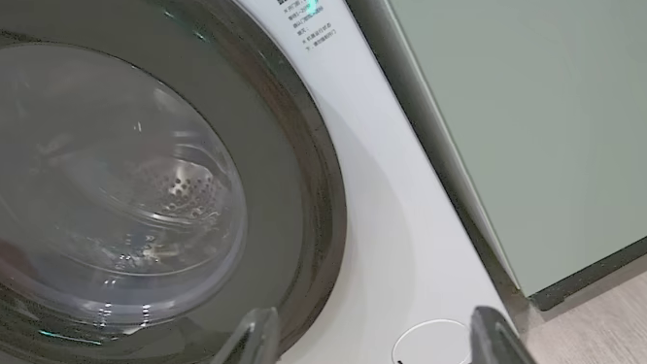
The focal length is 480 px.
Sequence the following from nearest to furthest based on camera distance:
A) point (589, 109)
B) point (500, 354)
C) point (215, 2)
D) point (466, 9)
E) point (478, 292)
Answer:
point (500, 354), point (215, 2), point (466, 9), point (589, 109), point (478, 292)

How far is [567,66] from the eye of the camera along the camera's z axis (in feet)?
1.567

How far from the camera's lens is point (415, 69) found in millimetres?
467

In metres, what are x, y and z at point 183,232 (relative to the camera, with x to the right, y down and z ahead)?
(-0.154, 0.057, 0.541)

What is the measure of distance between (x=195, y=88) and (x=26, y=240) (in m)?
0.272

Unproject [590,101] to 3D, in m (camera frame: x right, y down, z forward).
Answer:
(0.282, -0.086, 0.494)

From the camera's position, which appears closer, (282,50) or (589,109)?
(282,50)

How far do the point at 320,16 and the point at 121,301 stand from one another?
0.388 meters

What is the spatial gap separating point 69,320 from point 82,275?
5.5cm

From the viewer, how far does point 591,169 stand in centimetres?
52.7

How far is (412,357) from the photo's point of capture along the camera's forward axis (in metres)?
0.616

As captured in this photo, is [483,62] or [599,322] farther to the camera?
[599,322]

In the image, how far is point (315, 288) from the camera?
51.1 cm

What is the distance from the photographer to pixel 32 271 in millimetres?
544

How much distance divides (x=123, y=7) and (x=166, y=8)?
33 millimetres

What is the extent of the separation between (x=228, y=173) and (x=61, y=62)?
16.6 centimetres

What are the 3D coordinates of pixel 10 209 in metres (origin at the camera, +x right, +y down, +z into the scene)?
(-0.320, 0.029, 0.514)

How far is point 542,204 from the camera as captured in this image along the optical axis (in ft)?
1.777

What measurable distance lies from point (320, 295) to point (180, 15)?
0.298 m

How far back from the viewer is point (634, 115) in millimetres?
504

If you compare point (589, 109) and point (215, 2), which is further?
point (589, 109)

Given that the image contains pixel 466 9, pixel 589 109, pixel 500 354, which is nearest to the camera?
pixel 500 354

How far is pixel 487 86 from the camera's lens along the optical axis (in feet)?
1.578
